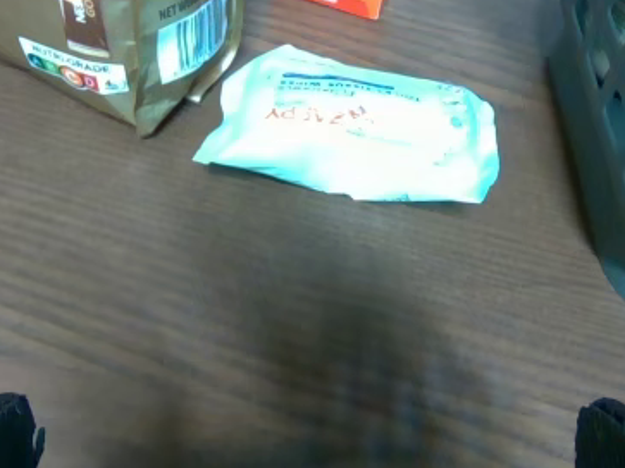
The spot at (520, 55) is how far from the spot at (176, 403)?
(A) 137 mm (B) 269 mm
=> B
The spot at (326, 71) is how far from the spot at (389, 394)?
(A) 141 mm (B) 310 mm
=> A
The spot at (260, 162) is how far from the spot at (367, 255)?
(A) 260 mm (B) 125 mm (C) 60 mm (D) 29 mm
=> C
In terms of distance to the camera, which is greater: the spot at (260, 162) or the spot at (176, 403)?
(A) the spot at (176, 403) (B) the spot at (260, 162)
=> B
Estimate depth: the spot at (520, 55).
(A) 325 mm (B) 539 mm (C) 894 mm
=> A
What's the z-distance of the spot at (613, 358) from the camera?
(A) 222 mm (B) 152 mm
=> A
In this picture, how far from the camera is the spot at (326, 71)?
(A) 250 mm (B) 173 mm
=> A
